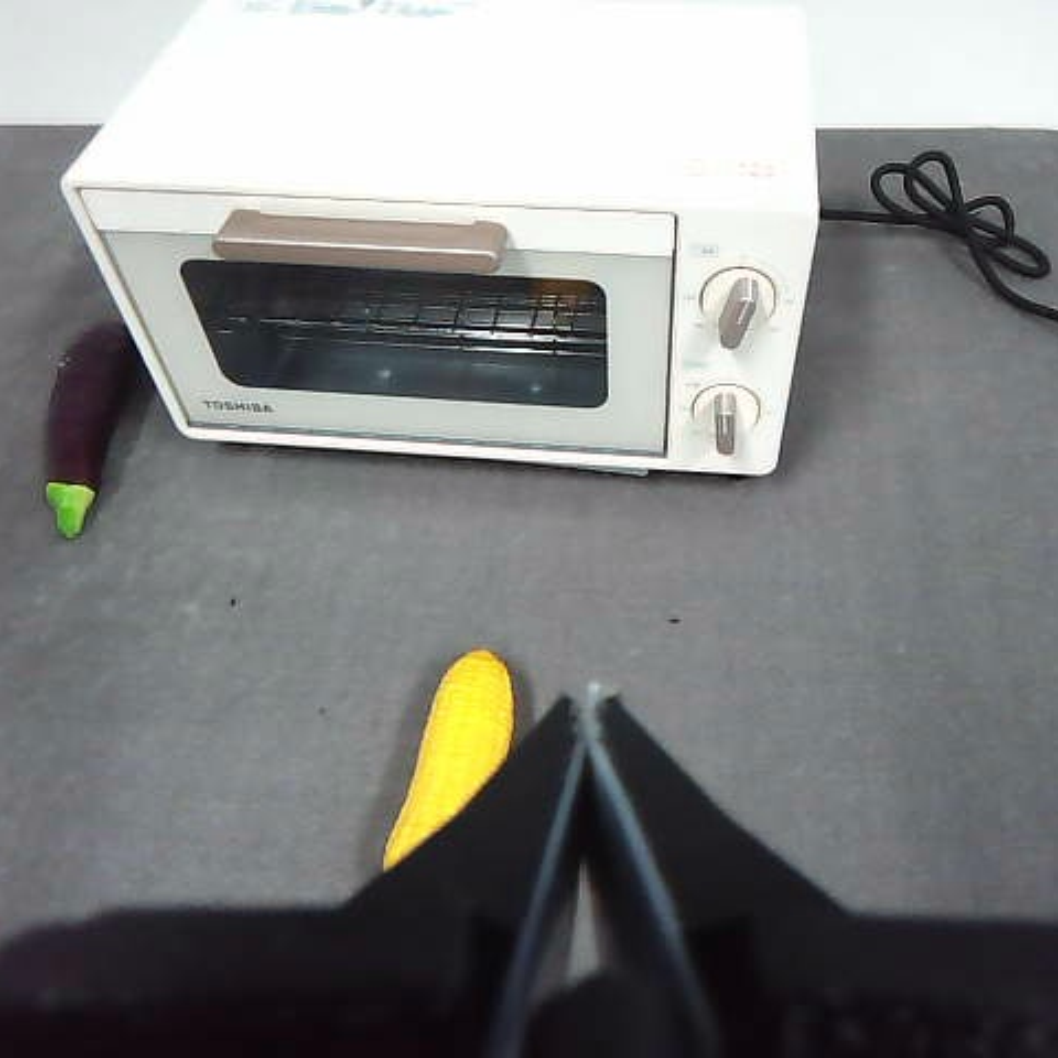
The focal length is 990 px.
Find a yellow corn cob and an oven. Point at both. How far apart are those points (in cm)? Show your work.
Yellow corn cob: pixel (452, 754), depth ≈ 45.0 cm
Oven: pixel (422, 201), depth ≈ 46.2 cm
Offset across the image ≈ 25.5 cm
Depth offset = 46.2 − 45.0 = 1.2 cm
Straight-line distance = √(offset across the image² + depth offset²) = √(25.5² + 1.2²) = 25.5 cm
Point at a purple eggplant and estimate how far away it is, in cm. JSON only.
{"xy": [82, 422], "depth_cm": 61.0}
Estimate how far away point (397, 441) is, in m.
0.592
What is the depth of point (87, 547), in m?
0.583
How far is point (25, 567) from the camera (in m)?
0.573
